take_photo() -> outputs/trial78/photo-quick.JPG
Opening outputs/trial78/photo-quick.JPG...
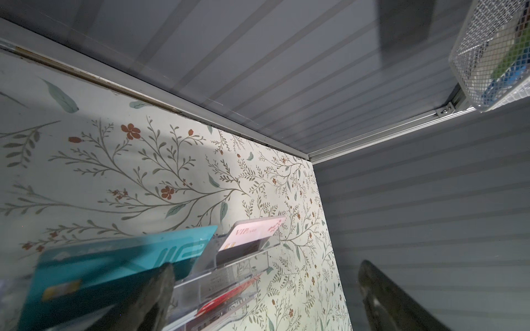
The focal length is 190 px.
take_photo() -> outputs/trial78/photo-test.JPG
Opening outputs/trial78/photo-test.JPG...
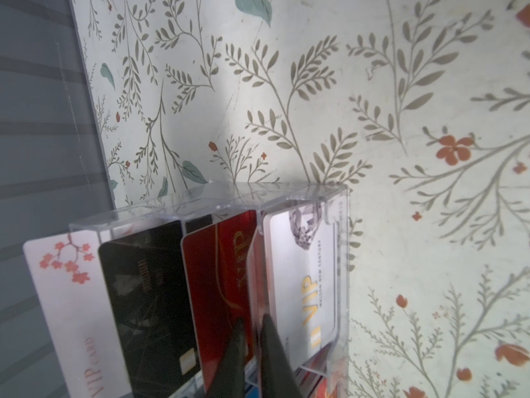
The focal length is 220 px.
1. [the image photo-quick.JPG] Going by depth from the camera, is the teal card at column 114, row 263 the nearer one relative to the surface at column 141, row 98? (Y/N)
Y
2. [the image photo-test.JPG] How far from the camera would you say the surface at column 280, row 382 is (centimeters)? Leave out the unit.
6.2
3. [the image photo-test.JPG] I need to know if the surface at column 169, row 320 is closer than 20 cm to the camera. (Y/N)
Y
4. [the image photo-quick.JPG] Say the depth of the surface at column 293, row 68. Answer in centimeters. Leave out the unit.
29.7
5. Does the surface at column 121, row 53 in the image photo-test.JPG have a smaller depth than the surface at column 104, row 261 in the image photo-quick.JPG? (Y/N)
N
